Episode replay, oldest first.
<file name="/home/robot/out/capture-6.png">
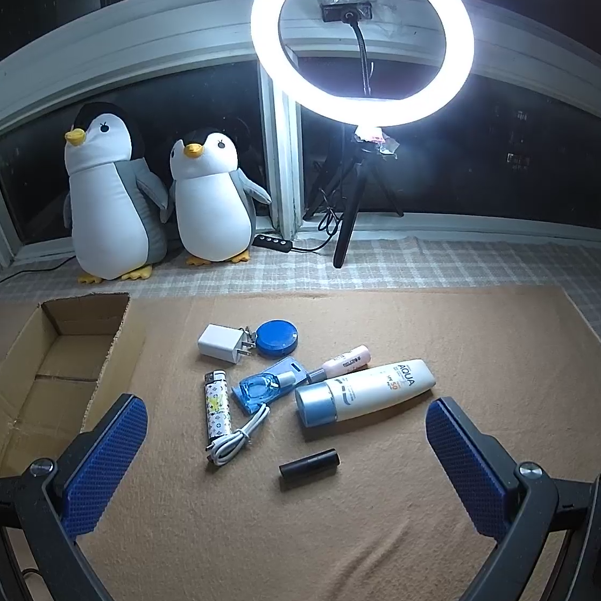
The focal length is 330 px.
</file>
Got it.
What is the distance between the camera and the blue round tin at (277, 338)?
About 38.4 centimetres.
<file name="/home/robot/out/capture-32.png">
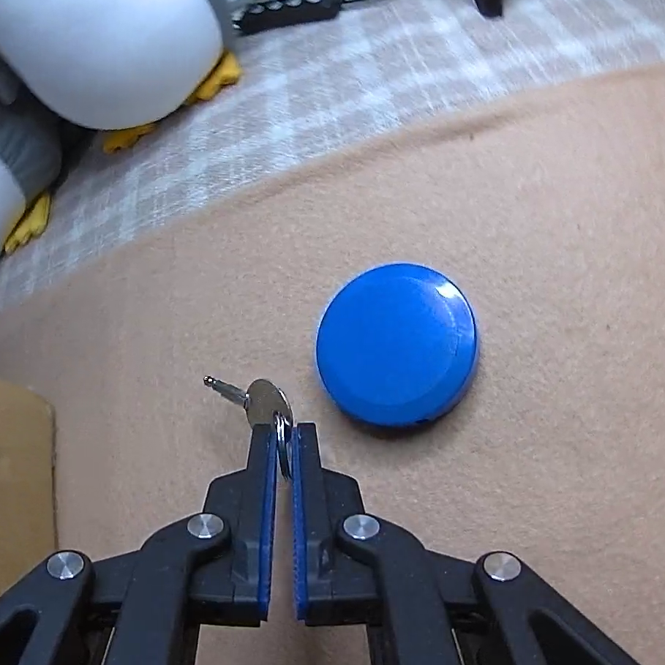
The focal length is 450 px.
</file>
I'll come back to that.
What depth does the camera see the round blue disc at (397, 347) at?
About 12.8 centimetres.
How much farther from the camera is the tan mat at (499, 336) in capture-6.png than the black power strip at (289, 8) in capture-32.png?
14.7 centimetres.
